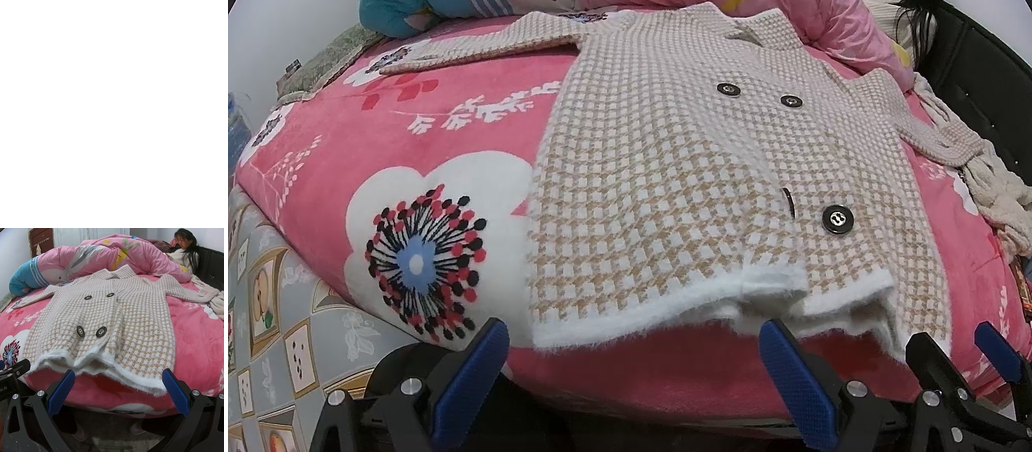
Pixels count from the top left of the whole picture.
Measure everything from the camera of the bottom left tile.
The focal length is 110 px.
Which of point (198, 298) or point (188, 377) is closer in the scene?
point (188, 377)

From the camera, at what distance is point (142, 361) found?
0.175m

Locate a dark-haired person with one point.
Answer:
[187,249]

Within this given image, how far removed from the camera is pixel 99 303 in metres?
0.278

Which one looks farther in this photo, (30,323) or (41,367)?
(30,323)

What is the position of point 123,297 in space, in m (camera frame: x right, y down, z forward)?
(0.032, -0.123, 0.292)

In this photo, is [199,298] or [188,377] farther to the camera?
[199,298]

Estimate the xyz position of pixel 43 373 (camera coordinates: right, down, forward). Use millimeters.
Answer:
(-142, 69, 180)

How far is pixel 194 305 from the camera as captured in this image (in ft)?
1.077

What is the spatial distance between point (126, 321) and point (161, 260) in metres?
0.609

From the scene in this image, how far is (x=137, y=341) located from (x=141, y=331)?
2.2 cm

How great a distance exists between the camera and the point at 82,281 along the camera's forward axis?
481mm

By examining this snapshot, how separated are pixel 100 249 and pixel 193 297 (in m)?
0.616

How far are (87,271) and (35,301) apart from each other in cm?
41.3

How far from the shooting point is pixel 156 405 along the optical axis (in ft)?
0.541

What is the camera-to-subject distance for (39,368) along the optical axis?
0.170m

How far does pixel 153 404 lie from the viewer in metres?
0.166

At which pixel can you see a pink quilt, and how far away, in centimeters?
[98, 259], 55.1 centimeters

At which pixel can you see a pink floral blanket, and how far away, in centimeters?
(203, 338), 20.4 centimeters

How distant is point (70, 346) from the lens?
0.185m
